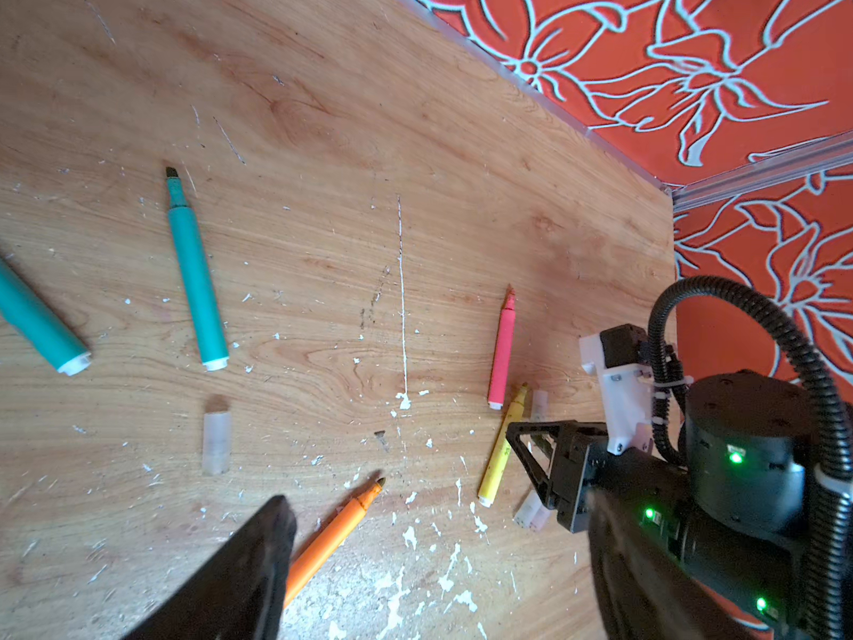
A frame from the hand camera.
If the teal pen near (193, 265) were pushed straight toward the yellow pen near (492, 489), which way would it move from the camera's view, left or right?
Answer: right
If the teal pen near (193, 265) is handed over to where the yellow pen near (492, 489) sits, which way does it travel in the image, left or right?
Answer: right
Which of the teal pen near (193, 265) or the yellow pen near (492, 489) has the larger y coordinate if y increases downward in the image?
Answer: the yellow pen
